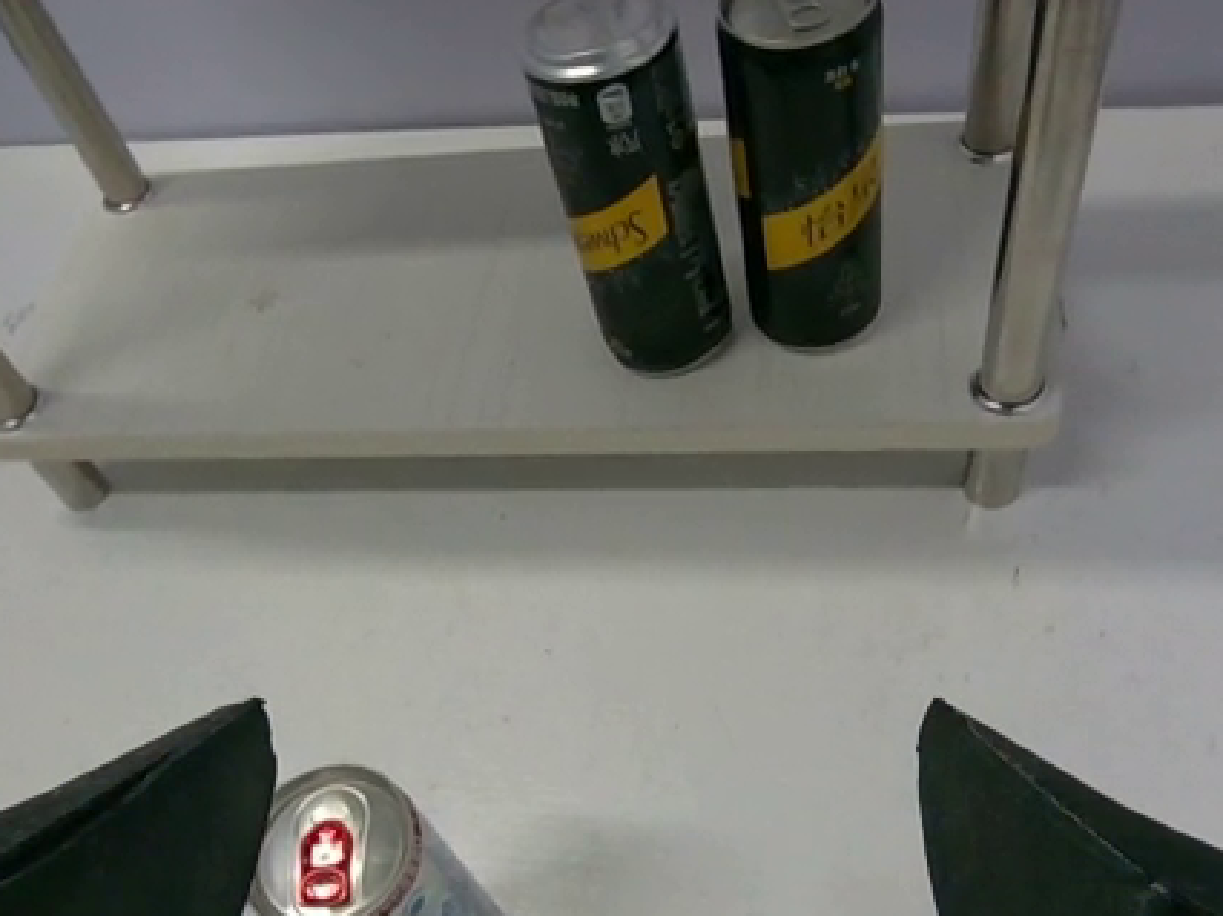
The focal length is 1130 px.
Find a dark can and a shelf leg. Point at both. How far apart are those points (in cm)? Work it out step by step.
Dark can: pixel (601, 55), depth ≈ 37.3 cm
Shelf leg: pixel (1080, 1), depth ≈ 31.3 cm
Gap in the image plane ≈ 13.6 cm
Depth gap = 37.3 - 31.3 = 6.0 cm
Straight-line distance = √(gap in the image plane² + depth gap²) = √(13.6² + 6.0²) = 14.9 cm
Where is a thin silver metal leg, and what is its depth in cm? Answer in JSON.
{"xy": [35, 27], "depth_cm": 54.2}
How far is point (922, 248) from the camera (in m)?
0.50
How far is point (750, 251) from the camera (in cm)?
45.1
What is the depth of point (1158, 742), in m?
0.43
